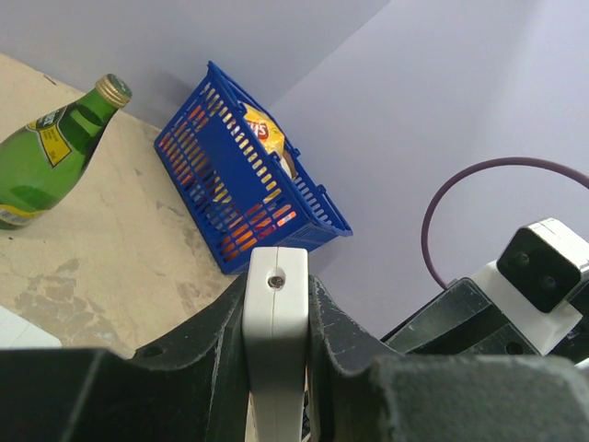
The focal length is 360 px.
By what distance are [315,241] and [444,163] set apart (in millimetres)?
344

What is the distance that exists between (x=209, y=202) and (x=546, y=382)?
2.213 feet

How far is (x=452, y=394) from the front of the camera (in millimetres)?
31

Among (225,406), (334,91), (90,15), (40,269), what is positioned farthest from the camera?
(334,91)

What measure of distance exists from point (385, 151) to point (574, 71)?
0.407 meters

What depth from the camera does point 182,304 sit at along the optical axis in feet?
1.671

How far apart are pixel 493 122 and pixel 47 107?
837mm

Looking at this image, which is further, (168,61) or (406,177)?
(406,177)

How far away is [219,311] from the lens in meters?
0.101

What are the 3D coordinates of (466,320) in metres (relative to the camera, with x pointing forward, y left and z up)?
(0.204, -0.095, -0.055)

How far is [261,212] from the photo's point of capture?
2.055 feet

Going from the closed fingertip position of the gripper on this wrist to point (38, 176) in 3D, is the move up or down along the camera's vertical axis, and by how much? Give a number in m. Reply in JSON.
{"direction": "up", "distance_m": 0.068}

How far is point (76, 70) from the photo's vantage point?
1.987 feet

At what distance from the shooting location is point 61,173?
0.330 meters

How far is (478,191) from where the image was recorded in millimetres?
771

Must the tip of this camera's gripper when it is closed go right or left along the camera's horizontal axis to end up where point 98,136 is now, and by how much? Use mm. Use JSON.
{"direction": "left", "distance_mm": 183}

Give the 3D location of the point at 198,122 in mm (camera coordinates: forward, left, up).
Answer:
(694, 198, 198)

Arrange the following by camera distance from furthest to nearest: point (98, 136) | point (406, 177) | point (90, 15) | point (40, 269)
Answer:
1. point (406, 177)
2. point (90, 15)
3. point (40, 269)
4. point (98, 136)

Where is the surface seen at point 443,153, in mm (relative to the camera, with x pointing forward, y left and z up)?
(807, -323, 159)

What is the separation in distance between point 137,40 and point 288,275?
2.206 ft

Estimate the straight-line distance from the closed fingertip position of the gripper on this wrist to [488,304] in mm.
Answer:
131

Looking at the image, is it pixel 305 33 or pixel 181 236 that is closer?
pixel 181 236

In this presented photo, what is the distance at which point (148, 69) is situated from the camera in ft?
2.242

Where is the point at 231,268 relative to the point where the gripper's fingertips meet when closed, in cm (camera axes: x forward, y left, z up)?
(50.2, 11.7, -5.6)

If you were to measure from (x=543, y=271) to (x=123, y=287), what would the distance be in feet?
1.403

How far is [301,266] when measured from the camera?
0.385 ft

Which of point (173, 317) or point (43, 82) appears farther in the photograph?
point (43, 82)
